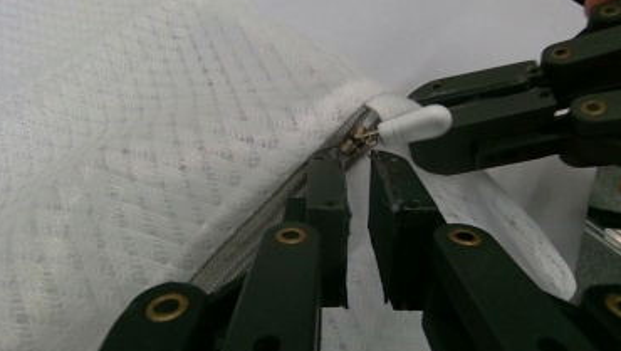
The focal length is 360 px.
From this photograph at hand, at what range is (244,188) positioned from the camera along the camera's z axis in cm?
10.5

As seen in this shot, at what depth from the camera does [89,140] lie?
13.5 centimetres

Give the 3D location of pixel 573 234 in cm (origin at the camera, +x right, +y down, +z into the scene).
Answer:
(12.4, 2.8, 16.8)

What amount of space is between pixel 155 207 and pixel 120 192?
0.01m

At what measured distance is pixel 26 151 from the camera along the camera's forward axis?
0.13 meters

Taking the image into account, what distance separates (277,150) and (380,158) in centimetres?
3.1

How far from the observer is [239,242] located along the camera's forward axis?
0.10 metres

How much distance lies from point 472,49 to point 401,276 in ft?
0.66

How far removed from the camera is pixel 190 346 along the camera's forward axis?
0.169 feet

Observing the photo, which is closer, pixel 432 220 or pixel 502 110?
pixel 432 220

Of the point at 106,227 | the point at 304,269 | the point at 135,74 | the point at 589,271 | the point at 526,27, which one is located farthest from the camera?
the point at 589,271

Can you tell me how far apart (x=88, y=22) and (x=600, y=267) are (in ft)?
3.98

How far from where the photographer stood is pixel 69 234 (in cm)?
10.8

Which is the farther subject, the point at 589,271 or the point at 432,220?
the point at 589,271

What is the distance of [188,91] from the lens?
15.2cm

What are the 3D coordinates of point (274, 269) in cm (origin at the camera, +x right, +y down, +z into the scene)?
(-0.6, 1.6, 6.2)

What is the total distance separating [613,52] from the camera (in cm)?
11.4

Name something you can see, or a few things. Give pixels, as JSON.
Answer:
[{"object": "zip", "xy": [249, 242]}]
